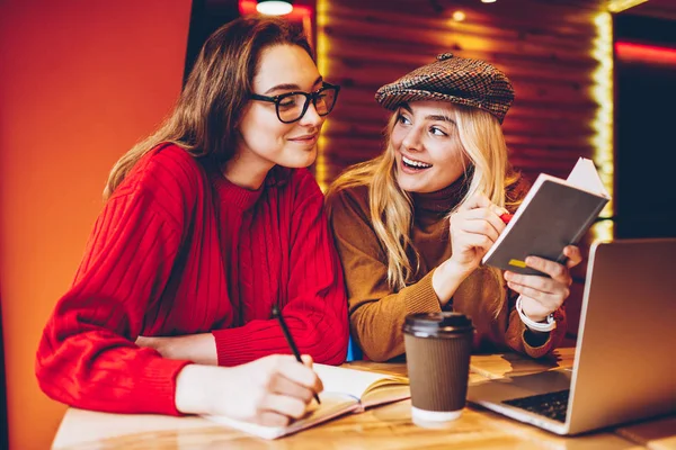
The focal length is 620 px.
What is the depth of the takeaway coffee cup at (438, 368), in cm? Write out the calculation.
Edges: (435, 312), (447, 422)
Physical size: about 16.3 cm
Apparent size = sqrt((447 - 435)^2 + (422 - 312)^2) = 111 px
Distance = focal length * physical size / apparent size = 620 * 16.3 / 111 = 91.0 cm
